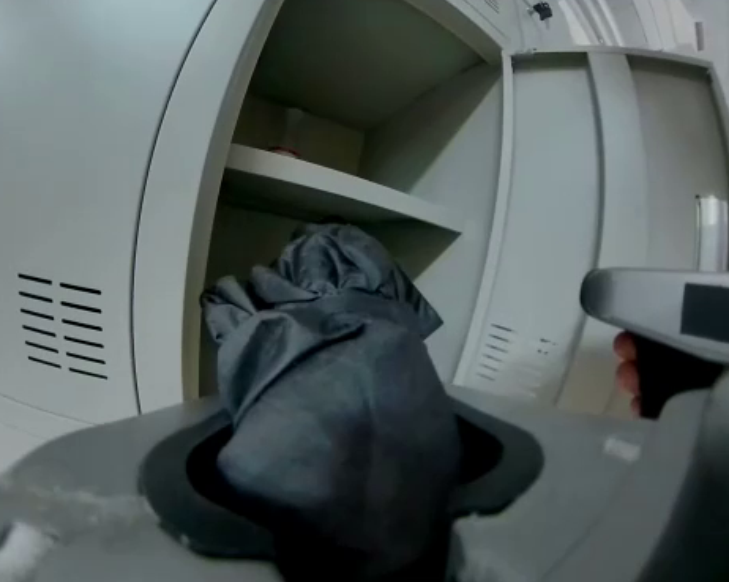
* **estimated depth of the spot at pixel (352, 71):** 291 millimetres
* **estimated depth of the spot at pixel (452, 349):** 266 millimetres
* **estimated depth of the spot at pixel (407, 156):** 361 millimetres
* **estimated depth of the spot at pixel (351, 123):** 472 millimetres
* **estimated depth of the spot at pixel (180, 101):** 77 millimetres
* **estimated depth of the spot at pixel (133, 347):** 98 millimetres
